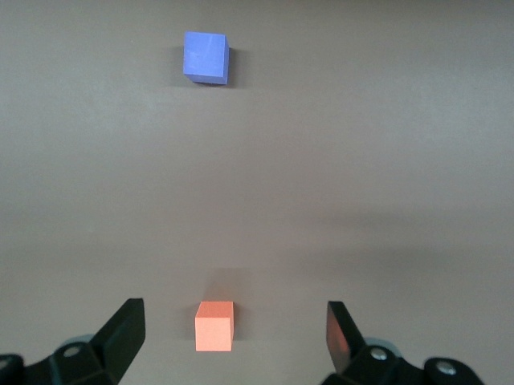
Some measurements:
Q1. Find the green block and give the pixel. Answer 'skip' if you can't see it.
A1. skip

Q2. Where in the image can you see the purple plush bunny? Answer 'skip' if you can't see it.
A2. skip

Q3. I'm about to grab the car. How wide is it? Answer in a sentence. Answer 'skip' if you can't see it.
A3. skip

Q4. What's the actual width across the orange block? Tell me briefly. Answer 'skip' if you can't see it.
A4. 67 millimeters, roughly.

